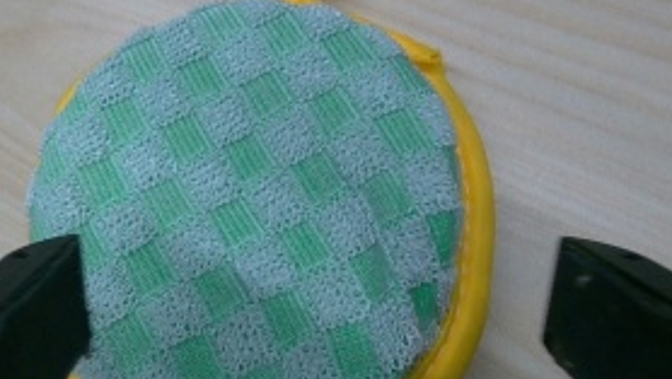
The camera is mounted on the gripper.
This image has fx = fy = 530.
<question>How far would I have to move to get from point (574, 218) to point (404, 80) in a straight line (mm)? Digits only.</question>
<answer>60</answer>
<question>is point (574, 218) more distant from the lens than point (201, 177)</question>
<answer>Yep</answer>
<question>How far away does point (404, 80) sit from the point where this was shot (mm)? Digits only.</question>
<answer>124</answer>
